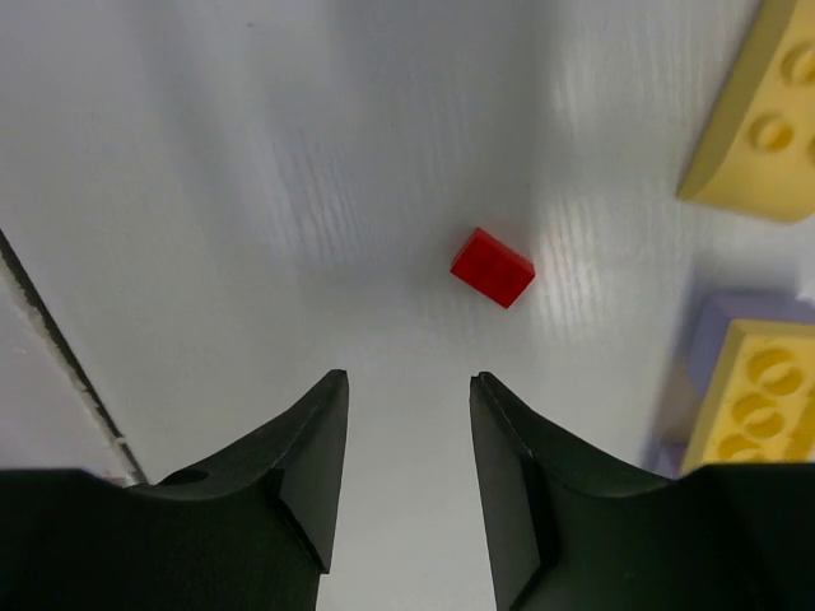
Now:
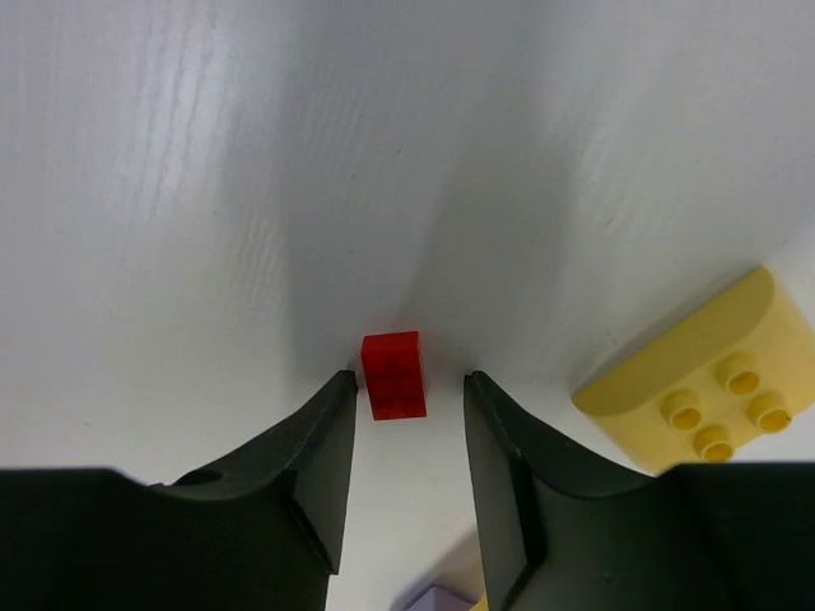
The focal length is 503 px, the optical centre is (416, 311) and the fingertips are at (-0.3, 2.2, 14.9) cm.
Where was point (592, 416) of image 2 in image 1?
[695, 202]
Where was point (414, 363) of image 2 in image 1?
[514, 263]
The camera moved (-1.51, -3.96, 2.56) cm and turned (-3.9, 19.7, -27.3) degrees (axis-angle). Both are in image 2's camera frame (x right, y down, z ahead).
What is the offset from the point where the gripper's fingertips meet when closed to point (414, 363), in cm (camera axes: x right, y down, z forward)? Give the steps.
Match in image 1: (514, 263)
Lens distortion: small
Without the rotation = (514, 263) rotated by (3.9, -19.7, 27.3) degrees = (365, 240)
Shift in y = 240 - 363 = -123 px
Pixels from centre = 240 - 311 = -71 px
Depth = (focal length * move down - pixels from centre * move ahead) / shift = (503 * (-3.96) - (-71) * 2.56) / (-123) = (-1991.88 - (-181.76)) / (-123) = -1810.12 / (-123) = 14.7 cm
Right of the camera = (x - centre x) * depth / focal length = (414 - 416) * 14.7 / 503 = -0.1 cm
Down from the camera = (y - centre y) * depth / focal length = (363 - 311) * 14.7 / 503 = 1.5 cm
Offset = (right, down, depth) - fingertips = (-0.1, 1.5, 14.7) - (-0.3, 2.2, 14.9) = (0.2, -0.7, -0.2) cm
Between the fingers? yes
